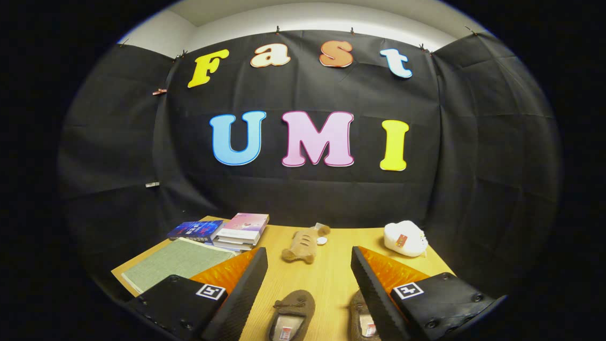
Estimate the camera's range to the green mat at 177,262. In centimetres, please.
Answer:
It's roughly 36.0 centimetres from the lens.
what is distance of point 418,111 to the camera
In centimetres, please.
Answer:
About 82.0 centimetres from the camera.
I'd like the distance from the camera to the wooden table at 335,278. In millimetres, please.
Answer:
It's about 420 millimetres away.
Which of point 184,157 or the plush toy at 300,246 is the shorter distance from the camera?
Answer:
The plush toy at 300,246 is closest.
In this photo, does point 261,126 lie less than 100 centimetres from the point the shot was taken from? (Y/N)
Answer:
Y.
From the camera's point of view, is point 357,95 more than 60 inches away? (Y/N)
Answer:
N.
